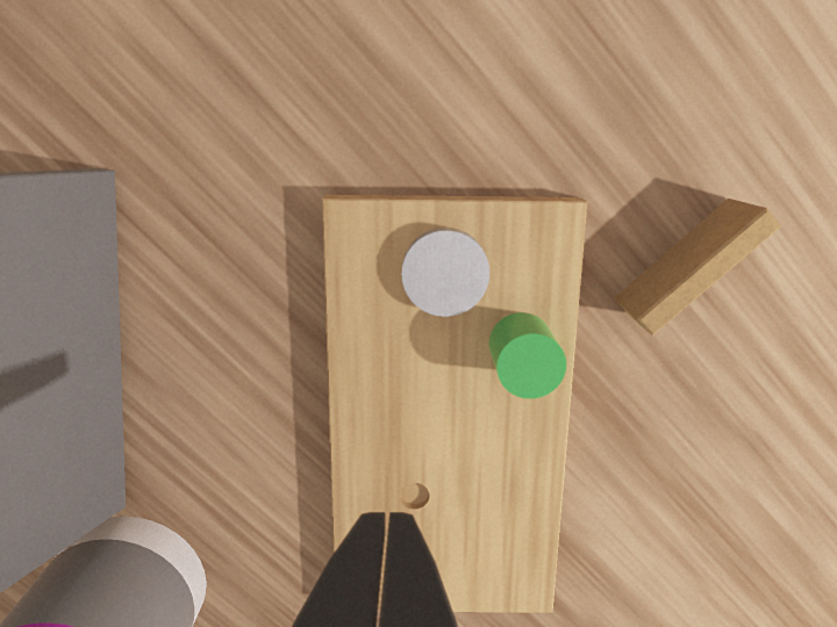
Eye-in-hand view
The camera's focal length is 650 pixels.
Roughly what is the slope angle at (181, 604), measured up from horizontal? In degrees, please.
90 deg.
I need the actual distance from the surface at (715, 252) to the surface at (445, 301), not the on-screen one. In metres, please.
0.09 m.
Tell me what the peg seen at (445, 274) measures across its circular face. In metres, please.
0.03 m.
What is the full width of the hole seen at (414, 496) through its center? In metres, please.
0.01 m.
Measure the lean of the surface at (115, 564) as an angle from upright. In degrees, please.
0 deg.
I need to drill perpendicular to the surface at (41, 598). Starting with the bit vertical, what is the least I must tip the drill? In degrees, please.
90 deg.
